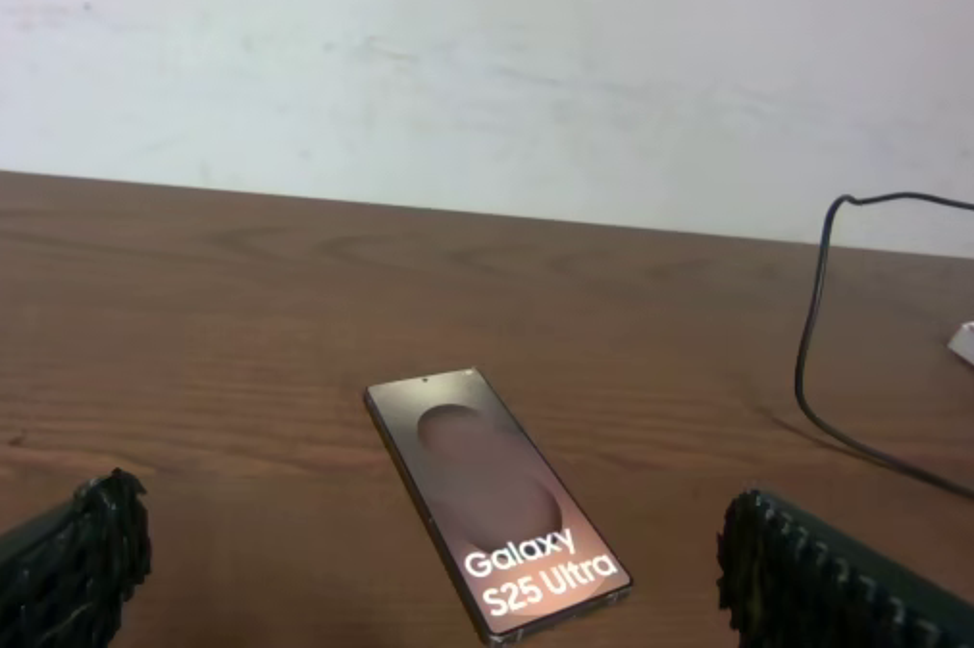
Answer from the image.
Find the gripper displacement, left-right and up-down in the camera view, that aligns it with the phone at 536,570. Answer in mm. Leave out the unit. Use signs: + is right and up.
(45, -157)

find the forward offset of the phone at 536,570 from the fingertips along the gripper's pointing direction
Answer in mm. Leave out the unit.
126

